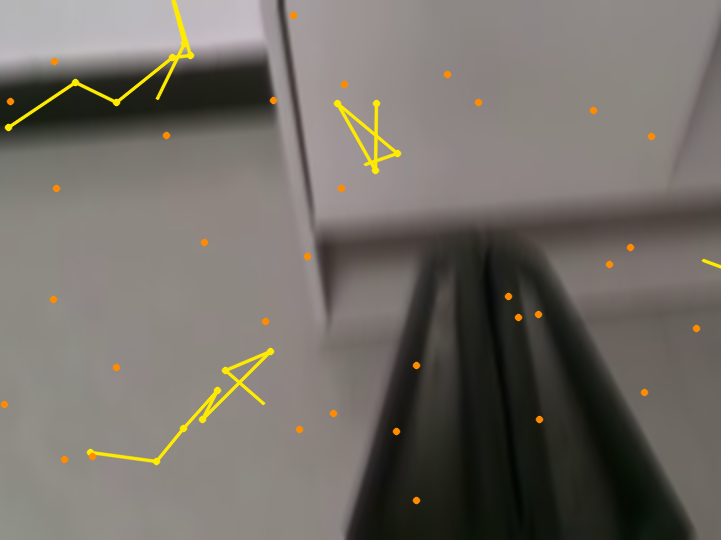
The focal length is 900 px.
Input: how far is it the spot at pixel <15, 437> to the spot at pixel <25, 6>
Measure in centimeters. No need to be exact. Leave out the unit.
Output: 38
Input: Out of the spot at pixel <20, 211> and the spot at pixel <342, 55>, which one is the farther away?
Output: spot at pixel <20, 211>
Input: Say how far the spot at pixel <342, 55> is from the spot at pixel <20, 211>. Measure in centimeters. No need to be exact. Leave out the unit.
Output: 45
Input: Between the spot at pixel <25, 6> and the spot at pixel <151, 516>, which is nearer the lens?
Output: spot at pixel <151, 516>
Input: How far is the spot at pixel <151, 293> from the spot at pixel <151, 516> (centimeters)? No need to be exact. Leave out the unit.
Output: 21
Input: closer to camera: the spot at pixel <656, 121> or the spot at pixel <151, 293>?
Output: spot at pixel <656, 121>
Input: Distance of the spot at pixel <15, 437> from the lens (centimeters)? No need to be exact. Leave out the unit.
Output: 72
